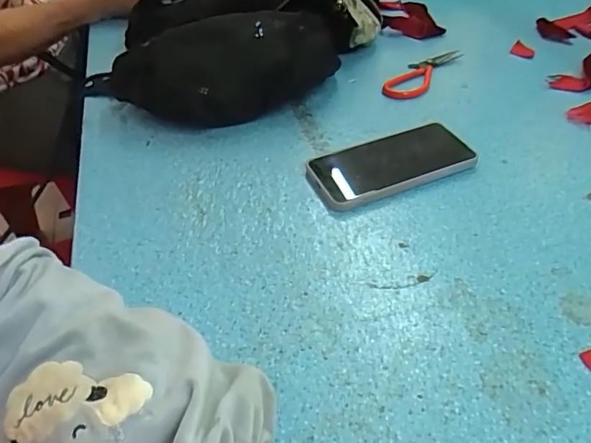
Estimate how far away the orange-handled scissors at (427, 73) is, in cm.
64.1
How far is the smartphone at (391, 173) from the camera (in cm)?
48.4
